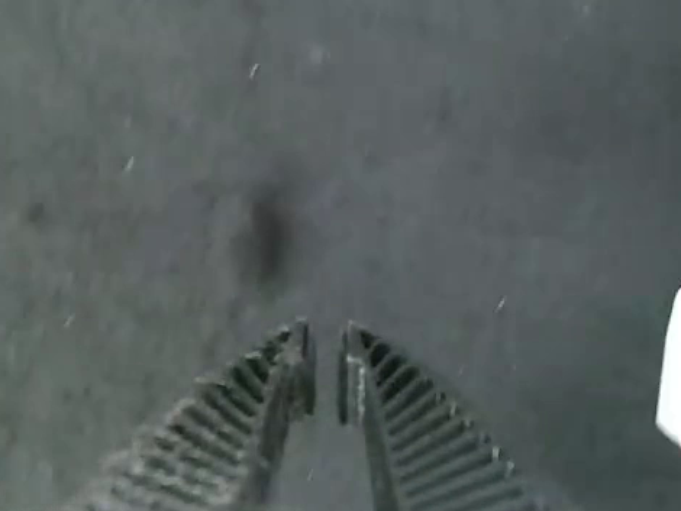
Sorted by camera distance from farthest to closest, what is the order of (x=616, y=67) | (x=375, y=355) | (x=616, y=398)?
(x=616, y=398) → (x=616, y=67) → (x=375, y=355)

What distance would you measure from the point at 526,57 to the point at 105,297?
0.487ft

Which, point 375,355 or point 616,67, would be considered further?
point 616,67

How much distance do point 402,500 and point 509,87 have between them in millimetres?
139

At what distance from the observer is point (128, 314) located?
21.2 centimetres

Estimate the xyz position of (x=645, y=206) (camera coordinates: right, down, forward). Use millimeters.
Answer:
(93, -15, 197)

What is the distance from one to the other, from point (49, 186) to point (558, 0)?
16.1cm

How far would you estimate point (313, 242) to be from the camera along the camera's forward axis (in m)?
0.204

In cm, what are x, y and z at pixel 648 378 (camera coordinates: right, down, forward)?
(9.8, 3.9, 20.8)

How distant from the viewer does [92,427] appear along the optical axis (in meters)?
0.220

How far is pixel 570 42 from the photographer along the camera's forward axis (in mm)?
188

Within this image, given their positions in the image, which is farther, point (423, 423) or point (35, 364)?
point (35, 364)

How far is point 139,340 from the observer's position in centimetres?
21.4

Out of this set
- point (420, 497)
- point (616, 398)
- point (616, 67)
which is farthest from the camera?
point (616, 398)

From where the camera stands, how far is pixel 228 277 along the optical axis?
20.8 centimetres

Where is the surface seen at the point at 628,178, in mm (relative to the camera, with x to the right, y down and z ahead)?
(87, -23, 195)

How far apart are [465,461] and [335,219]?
0.119 m

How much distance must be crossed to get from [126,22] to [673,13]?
158 mm

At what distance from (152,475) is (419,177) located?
131 mm

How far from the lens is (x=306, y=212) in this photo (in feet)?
0.665

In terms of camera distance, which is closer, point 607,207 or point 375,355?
point 375,355

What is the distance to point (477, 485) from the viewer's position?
0.088 metres

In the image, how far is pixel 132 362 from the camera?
0.215 m
